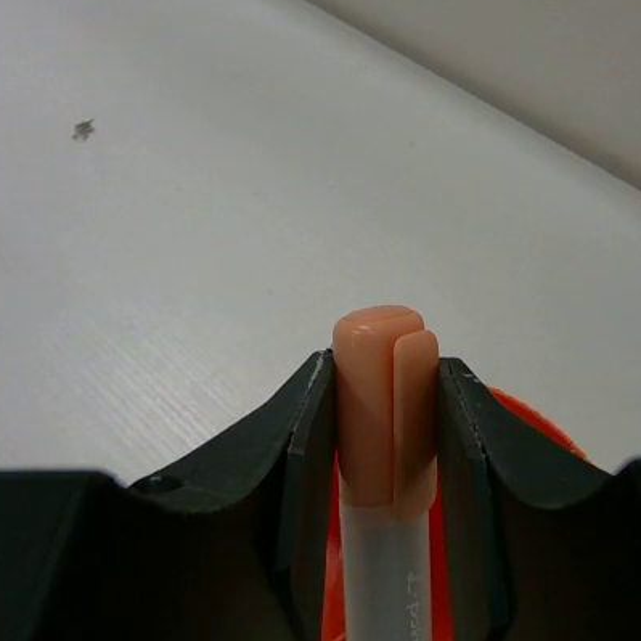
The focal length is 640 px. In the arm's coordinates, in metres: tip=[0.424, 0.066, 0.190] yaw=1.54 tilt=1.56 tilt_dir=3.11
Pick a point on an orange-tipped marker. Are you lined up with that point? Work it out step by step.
Orange-tipped marker: pixel (384, 347)
Going straight down, the gripper lands at: (384, 368)
Offset right in the image ≈ -0.003 m
Offset up in the image ≈ -0.008 m (measured in the arm's xy plane; from this camera angle, the point appears above the landing spot)
Image right, in the arm's axes = (cos(yaw), sin(yaw)) = (cos(1.54), sin(1.54)) = (0.031, 1.000)
Image up, in the arm's axes = (-sin(yaw), cos(yaw)) = (-1.000, 0.031)
Move = offset right × image right + offset up × image up = -0.003 × (0.031, 1.000) + (-0.008) × (-1.000, 0.031) = (0.008, -0.003) m
Goal = tip + move = (0.424, 0.066) + (0.008, -0.003) = (0.432, 0.063) m
Distance to move = √(0.008² + (-0.003)²) = 0.009 m
Lined up (within 0.02 m)? 0.009 < 0.02, so yes
